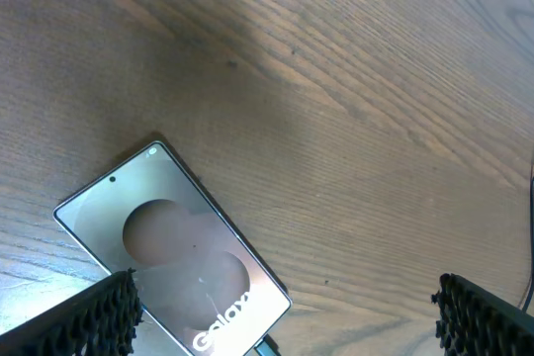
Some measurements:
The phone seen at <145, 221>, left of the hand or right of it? Left
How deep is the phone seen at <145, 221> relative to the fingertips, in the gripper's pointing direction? About 11.3 centimeters
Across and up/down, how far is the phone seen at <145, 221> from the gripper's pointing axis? 10.2 centimeters left, 5.0 centimeters down
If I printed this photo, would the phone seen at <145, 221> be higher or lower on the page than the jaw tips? Higher
